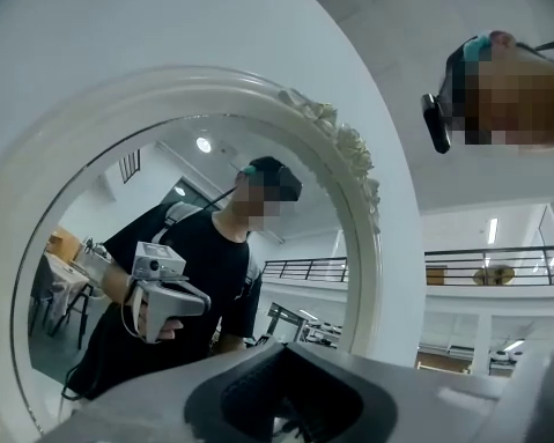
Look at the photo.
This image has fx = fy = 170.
Comparing how far pixel (359, 265) and pixel (353, 381) are from the camera, the farther is pixel (359, 265).
Comparing how far pixel (351, 223) and pixel (226, 389) are from the camera, the farther is pixel (351, 223).
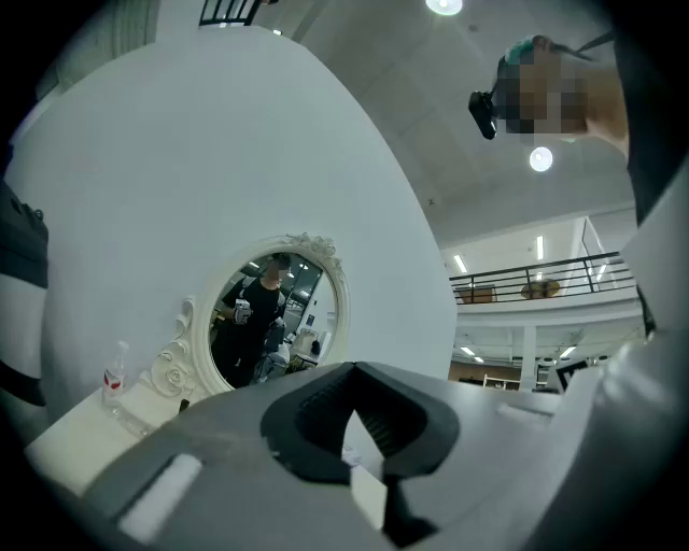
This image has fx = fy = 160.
Comparing how far pixel (362, 313) and pixel (379, 271) are from the camera, the farther is pixel (379, 271).
Comparing how far pixel (241, 145) and pixel (379, 200) are from the camera, the farther is pixel (379, 200).
